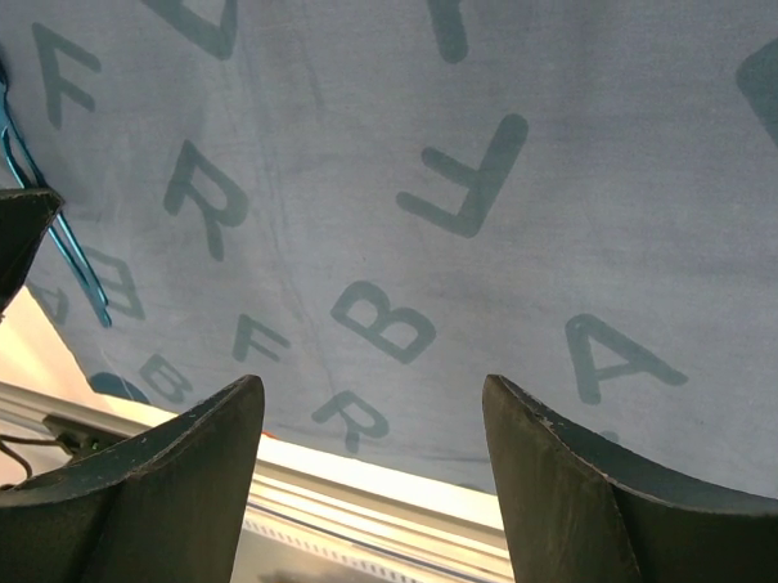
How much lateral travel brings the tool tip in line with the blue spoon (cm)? left: 21.2 cm
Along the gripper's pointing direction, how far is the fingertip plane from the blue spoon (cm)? 17.5 cm
